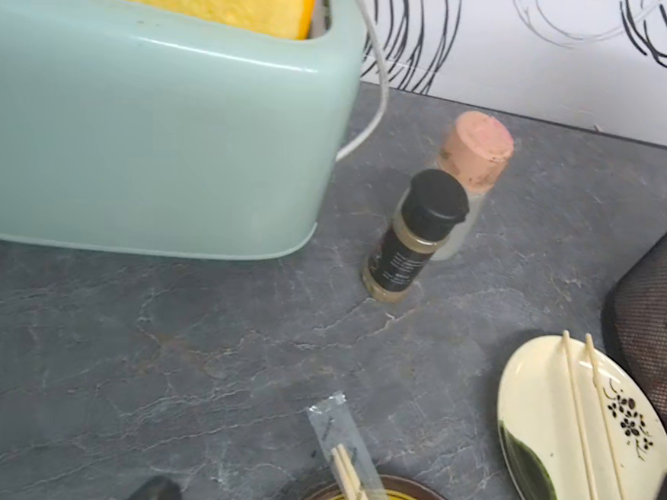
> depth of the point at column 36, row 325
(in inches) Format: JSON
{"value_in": 12.8}
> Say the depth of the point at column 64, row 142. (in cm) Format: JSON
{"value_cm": 27.4}
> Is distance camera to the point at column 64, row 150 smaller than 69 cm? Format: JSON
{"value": true}
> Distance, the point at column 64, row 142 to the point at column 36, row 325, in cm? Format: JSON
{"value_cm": 10.8}
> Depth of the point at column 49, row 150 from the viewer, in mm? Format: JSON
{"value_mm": 276}
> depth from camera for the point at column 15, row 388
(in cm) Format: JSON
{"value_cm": 30.5}
